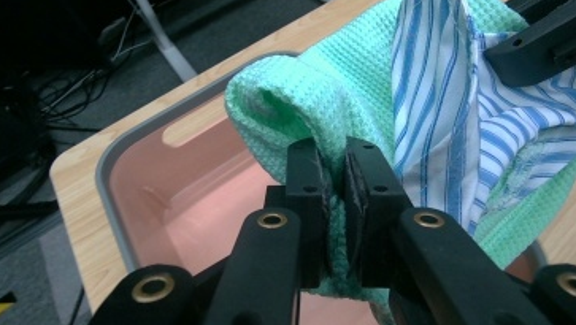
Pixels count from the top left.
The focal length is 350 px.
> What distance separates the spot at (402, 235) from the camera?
about 7.0 cm
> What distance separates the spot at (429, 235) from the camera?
about 6.6 cm
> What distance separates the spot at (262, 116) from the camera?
about 10.7 cm
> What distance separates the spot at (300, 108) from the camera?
about 9.6 cm
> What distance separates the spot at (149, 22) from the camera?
about 157.3 cm
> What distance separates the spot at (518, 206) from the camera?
about 13.4 cm
